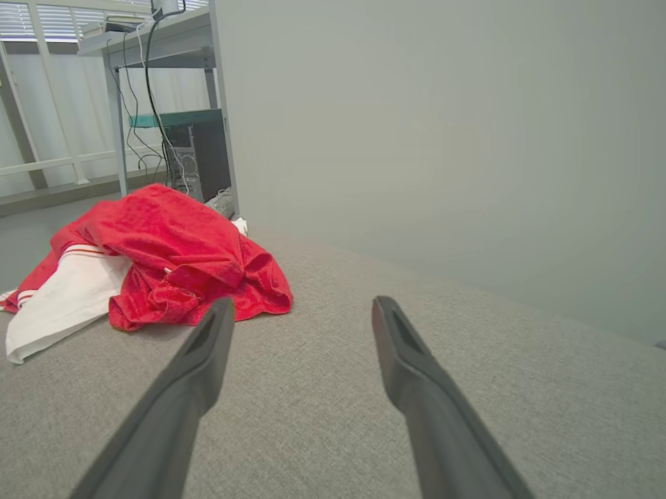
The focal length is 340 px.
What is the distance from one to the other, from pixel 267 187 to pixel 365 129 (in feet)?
1.055

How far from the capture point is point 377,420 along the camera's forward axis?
0.189 m

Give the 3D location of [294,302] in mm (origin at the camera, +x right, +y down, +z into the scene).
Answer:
(-35, 48, 307)

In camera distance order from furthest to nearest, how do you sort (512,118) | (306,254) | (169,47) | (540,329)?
(169,47) → (512,118) → (306,254) → (540,329)

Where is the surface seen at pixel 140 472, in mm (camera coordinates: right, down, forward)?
(-32, 37, 51)

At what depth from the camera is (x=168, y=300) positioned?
25.5 cm

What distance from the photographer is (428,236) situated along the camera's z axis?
65.7 centimetres

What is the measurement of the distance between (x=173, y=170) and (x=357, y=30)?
1.286 metres

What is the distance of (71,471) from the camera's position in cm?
15.9

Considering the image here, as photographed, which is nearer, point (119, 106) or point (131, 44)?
point (131, 44)

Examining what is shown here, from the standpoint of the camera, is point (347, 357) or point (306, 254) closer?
point (347, 357)

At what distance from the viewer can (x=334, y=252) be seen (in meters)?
0.435

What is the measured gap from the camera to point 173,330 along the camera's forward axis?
266mm

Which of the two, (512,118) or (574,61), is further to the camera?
(512,118)

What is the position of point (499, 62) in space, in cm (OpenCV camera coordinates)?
(22.7, -25.7, 51.4)

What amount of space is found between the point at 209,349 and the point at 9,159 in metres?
2.773

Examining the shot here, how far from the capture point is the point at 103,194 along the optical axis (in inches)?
87.84

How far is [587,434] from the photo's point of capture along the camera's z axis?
0.612 ft

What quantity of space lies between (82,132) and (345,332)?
269.9cm

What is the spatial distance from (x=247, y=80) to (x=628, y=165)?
726 mm

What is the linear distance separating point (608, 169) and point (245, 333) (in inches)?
19.69

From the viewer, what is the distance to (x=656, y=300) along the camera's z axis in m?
0.482

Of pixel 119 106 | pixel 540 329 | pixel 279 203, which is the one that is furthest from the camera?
pixel 119 106
